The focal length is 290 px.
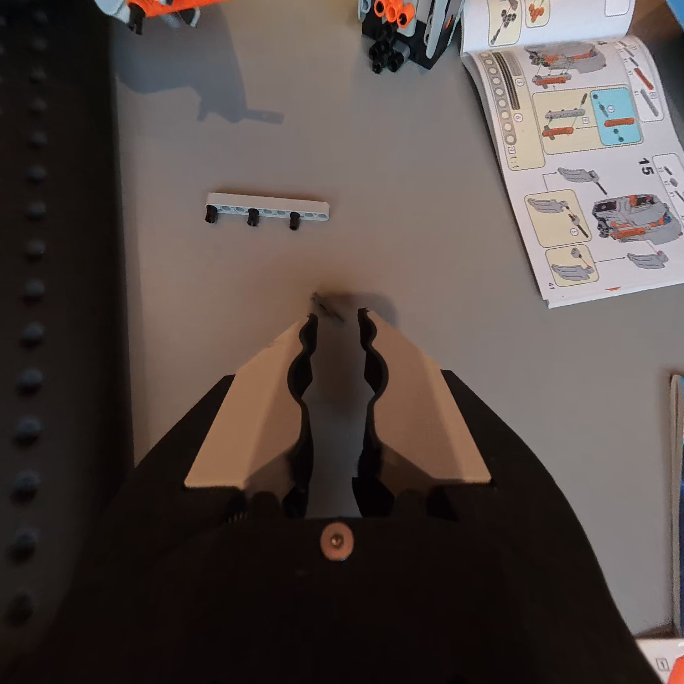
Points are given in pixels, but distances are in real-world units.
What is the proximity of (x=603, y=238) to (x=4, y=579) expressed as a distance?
13.12 inches

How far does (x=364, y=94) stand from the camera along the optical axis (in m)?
0.192

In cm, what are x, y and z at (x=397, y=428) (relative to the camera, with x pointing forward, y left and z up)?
(7.6, -1.5, -2.3)

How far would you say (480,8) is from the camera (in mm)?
191

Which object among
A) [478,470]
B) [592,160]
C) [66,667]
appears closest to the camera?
[66,667]

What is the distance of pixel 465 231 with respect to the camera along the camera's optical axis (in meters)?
0.174

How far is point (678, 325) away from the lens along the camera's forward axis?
0.166 metres

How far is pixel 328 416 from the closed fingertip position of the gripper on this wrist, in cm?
5.3

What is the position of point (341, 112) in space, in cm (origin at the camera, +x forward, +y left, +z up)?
(18.9, 0.1, 15.1)

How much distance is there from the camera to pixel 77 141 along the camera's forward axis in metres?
0.156

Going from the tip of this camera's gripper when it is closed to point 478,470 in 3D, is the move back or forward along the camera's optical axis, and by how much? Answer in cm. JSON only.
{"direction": "back", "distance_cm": 8.7}

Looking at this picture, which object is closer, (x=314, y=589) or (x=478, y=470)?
(x=314, y=589)

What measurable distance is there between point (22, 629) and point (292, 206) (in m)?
0.214

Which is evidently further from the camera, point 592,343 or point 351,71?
point 351,71

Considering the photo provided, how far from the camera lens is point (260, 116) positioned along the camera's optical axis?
0.186 m

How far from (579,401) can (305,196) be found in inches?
7.64

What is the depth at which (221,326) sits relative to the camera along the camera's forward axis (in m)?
0.157

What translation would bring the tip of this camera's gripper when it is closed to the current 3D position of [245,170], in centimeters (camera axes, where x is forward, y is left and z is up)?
(2.4, 5.8, 9.3)

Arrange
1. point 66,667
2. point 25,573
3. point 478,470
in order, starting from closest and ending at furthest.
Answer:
point 66,667 → point 478,470 → point 25,573

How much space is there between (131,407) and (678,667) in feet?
0.928

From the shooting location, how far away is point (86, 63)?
171 millimetres

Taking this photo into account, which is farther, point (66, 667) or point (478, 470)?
point (478, 470)

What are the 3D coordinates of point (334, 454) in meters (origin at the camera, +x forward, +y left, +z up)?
(0.146, 0.004, -0.057)

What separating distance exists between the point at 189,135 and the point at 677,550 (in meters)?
0.351

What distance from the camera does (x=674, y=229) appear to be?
0.579 ft

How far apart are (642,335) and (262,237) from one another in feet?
0.743

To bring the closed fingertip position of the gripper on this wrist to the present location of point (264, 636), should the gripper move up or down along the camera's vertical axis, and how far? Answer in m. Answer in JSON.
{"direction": "down", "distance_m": 0.055}
